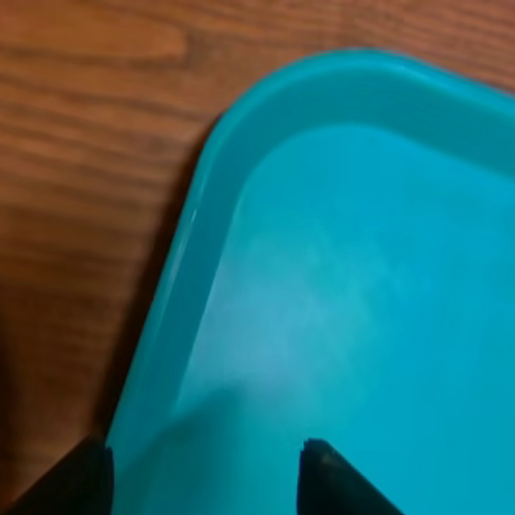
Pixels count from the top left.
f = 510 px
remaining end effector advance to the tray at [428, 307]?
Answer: About 6.1 cm along the axis.
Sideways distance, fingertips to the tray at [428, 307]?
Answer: Estimate: 6.6 cm to the right.
